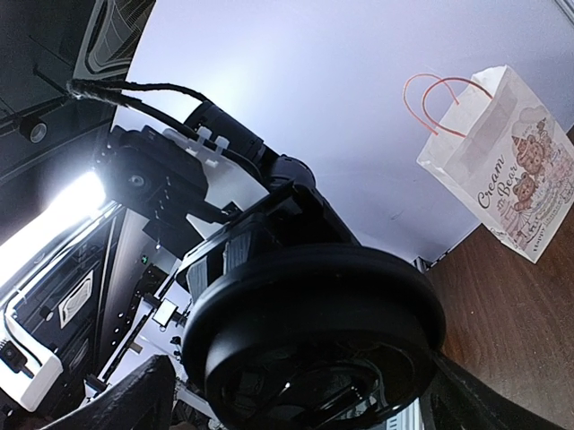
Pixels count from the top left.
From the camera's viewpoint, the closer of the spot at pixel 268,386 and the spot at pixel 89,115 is the spot at pixel 268,386.
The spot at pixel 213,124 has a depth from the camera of 21.0 cm.
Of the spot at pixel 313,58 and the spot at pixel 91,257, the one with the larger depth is the spot at pixel 91,257.
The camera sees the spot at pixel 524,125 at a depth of 36.0 cm.
